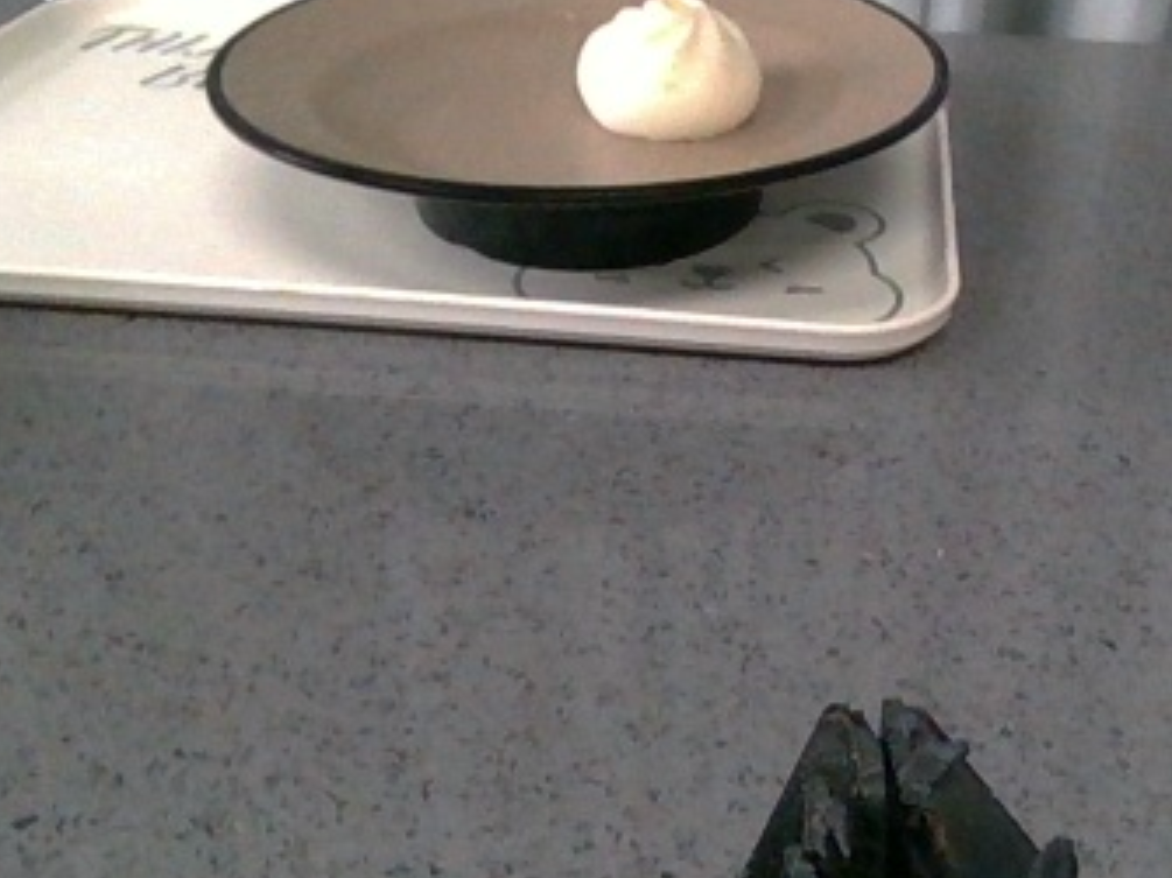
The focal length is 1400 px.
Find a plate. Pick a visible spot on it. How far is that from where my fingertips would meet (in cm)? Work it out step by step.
Where the fingertips would meet: pixel (839, 743), depth ~ 10.0 cm
Plate: pixel (421, 82), depth ~ 47.2 cm
Forward = object depth - fingertip depth = 47.2 - 10.0 = 37.2 cm
Right of the fingertips ~ -11.2 cm
Down from the fingertips ~ -14.1 cm
Straight-line distance = sqrt(forward**2 + right**2 + down**2) = sqrt(37.2**2 + (-11.2)**2 + (-14.1)**2) = 41.3 cm
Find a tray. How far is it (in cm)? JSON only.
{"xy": [54, 166], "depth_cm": 48.1}
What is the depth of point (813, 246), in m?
0.435
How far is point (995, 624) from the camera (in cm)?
28.7
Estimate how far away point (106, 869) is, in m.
0.229
